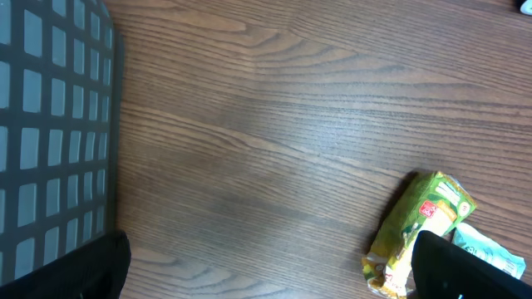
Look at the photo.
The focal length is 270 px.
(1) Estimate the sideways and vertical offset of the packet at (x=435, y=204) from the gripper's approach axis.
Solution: Right by 6.5in and down by 3.6in.
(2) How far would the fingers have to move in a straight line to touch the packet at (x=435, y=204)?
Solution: 9.4in.
